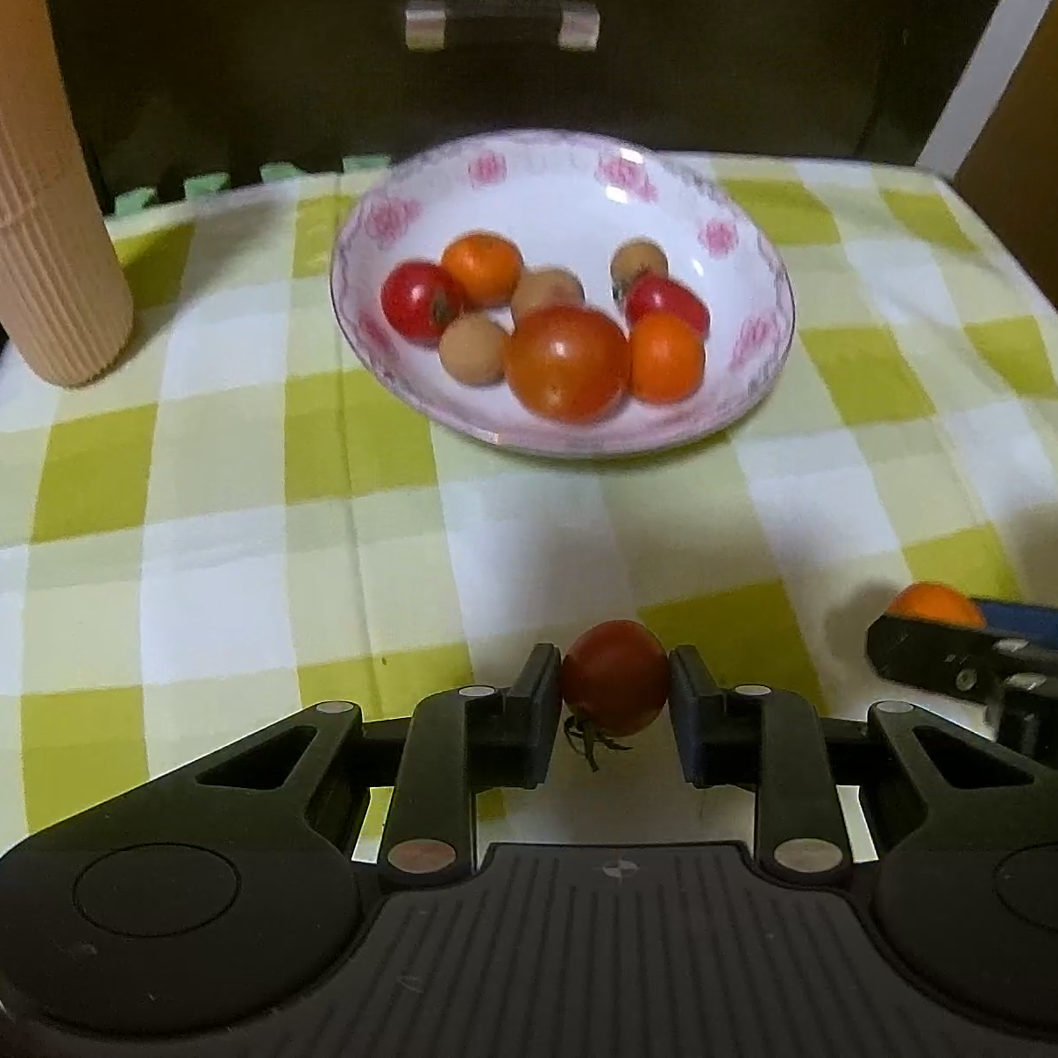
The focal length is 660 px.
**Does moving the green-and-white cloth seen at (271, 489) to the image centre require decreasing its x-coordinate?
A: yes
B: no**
B

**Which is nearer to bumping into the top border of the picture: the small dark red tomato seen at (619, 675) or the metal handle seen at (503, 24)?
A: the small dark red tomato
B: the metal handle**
B

